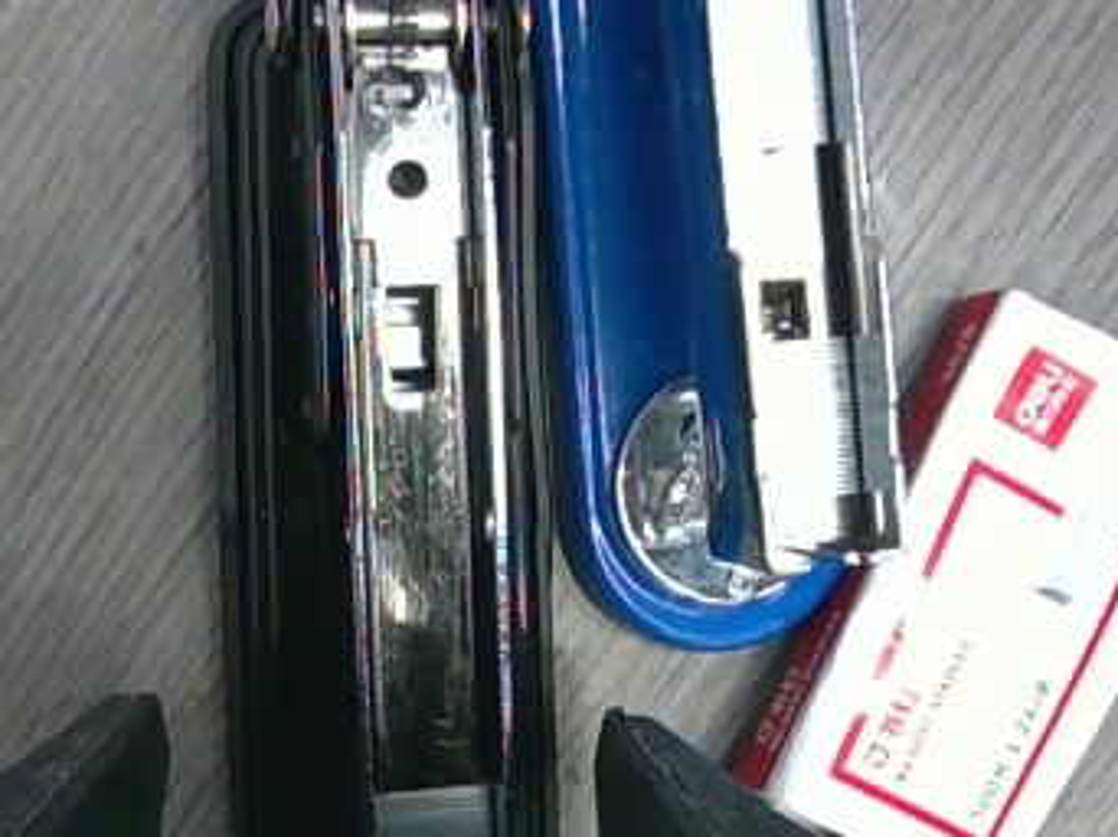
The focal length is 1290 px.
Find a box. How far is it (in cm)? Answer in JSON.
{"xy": [956, 675], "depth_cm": 15.6}
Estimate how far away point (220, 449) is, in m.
0.151
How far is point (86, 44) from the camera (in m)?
0.146
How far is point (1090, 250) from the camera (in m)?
0.165
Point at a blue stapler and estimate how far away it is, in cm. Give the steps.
Pixel: (714, 289)
Opposite edges: (544, 228), (866, 203)
Apparent size = √((866 − 544)² + (228 − 203)²) = 323 px
True size ≈ 3.6 cm
Depth = focal length × true size ÷ apparent size = 1290 × 3.6 ÷ 323 = 14.4 cm
